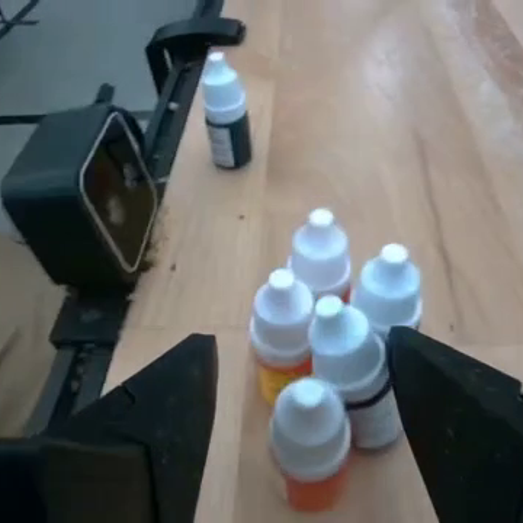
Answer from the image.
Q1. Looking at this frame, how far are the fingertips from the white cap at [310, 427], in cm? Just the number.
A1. 2.1

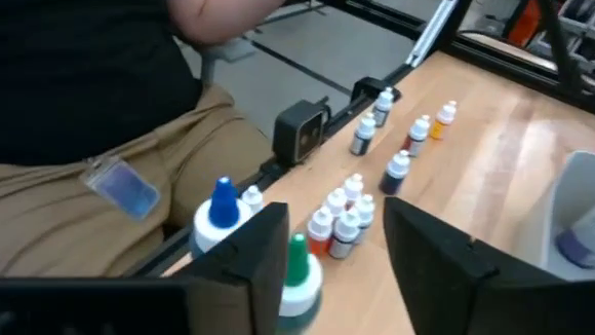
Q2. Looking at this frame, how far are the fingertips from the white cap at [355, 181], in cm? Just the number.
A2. 15.5

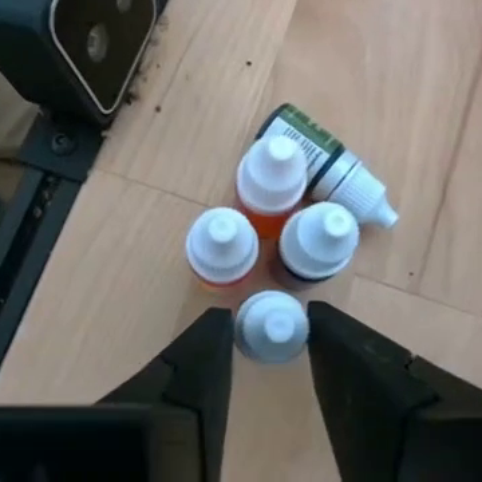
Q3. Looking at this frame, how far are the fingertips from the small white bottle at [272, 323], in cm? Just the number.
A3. 1.7

